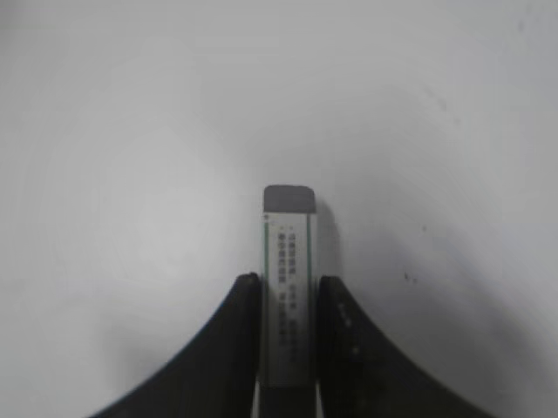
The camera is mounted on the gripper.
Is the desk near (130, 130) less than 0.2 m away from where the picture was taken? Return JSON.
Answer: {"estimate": true}
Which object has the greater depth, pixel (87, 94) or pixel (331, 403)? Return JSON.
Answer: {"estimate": "pixel (87, 94)"}
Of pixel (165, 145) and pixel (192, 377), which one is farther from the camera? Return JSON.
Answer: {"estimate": "pixel (165, 145)"}
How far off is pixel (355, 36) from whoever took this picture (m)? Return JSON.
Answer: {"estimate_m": 0.161}
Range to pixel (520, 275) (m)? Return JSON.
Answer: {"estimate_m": 0.148}
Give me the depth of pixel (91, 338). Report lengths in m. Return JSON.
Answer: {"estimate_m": 0.145}
